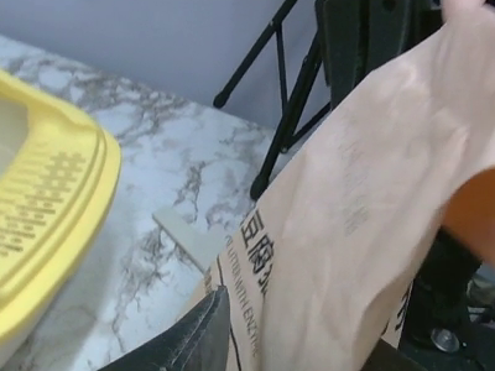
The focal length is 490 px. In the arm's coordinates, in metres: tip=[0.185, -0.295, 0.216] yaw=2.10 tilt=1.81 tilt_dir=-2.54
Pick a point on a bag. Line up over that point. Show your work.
Bag: at (474, 134)
Where the gripper would land: below the image
Offset right in the image ≈ 0.021 m
Offset up in the image ≈ -0.024 m (measured in the arm's xy plane; from this camera angle, the point appears above the landing spot)
Image right, in the arm's axes = (cos(yaw), sin(yaw)) = (cos(2.10), sin(2.10)) = (-0.505, 0.863)
Image up, in the arm's axes = (-sin(yaw), cos(yaw)) = (-0.863, -0.505)
Move = offset right * image right + offset up * image up = 0.021 * (-0.505, 0.863) + (-0.024) * (-0.863, -0.505) = (0.010, 0.030) m
Target = tip + move = (0.185, -0.295) + (0.010, 0.030) = (0.195, -0.265) m
Length of the move = sqrt(0.010^2 + 0.030^2) = 0.032 m
Already lined up (within 0.02 m)? 0.032 >= 0.02, so no
